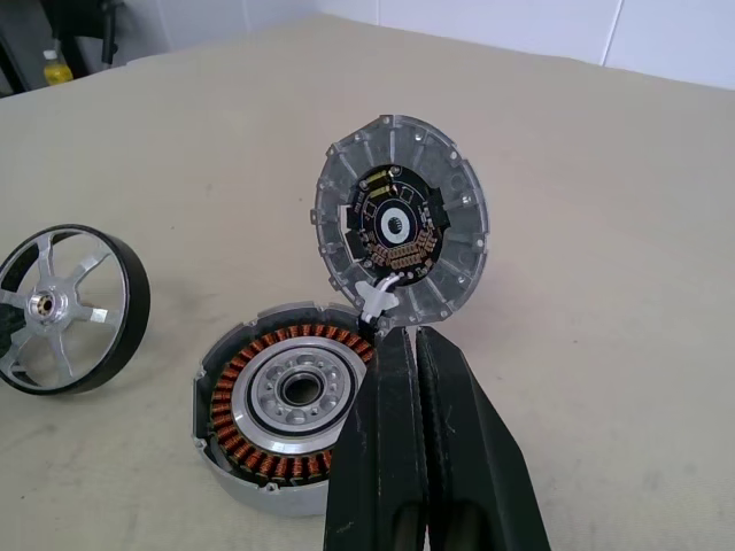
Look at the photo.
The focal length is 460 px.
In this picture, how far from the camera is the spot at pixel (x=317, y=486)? 16.0 cm.
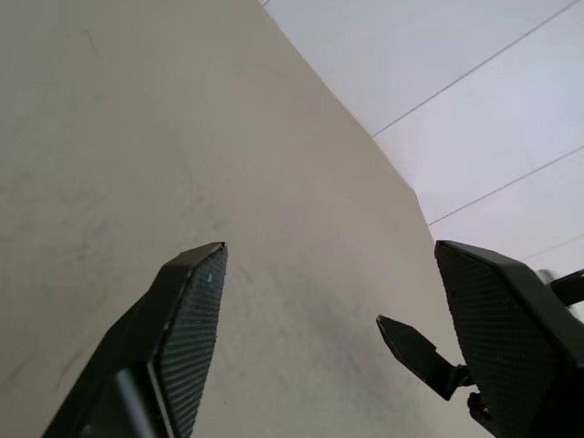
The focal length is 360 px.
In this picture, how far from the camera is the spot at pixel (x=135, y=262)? 17.7 cm.
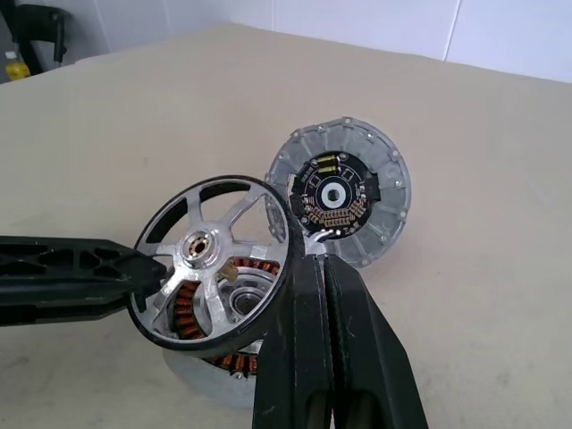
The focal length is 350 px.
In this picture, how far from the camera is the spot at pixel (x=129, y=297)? 14.5 cm.
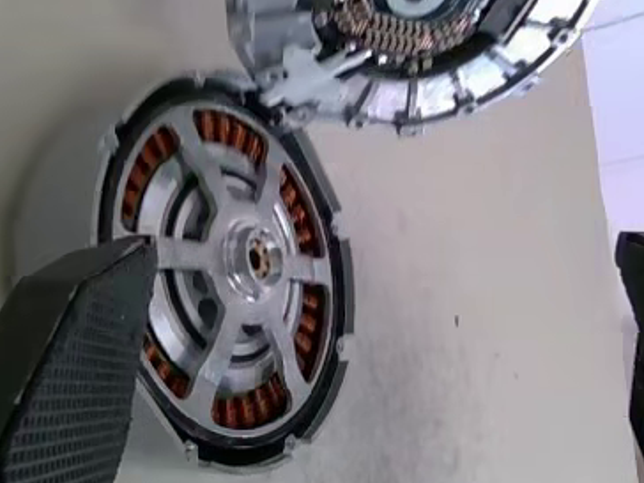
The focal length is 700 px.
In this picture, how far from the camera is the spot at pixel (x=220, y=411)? 15.6 cm.
